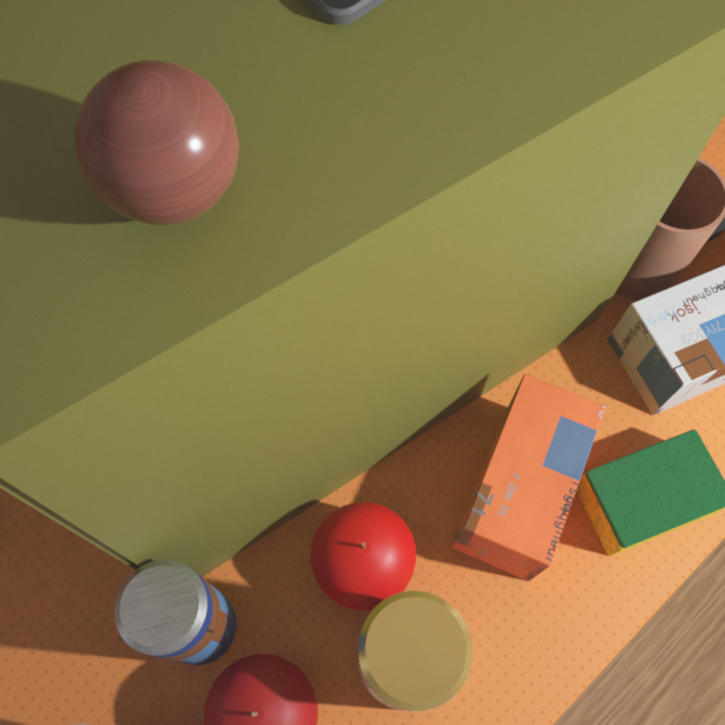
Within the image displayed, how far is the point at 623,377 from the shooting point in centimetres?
67.4

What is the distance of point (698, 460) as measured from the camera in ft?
1.991

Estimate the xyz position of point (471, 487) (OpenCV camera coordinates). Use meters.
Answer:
(0.083, 0.095, 0.640)

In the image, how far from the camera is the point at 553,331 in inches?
24.89

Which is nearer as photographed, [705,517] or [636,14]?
[636,14]

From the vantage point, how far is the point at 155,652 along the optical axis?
1.539 ft

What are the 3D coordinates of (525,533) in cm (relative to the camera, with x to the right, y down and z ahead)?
(10.8, 11.3, 55.3)

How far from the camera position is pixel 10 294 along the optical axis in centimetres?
30.8

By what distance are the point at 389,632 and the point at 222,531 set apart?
0.131 meters

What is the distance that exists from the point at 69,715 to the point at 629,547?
0.408m

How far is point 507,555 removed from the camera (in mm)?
570

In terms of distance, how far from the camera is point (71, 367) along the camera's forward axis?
0.975 feet

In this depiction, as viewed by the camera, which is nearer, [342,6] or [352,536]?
[342,6]

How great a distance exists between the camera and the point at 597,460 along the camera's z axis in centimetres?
64.8

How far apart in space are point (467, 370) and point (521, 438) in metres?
0.061

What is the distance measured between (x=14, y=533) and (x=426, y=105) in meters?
0.465

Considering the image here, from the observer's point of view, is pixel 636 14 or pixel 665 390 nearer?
pixel 636 14
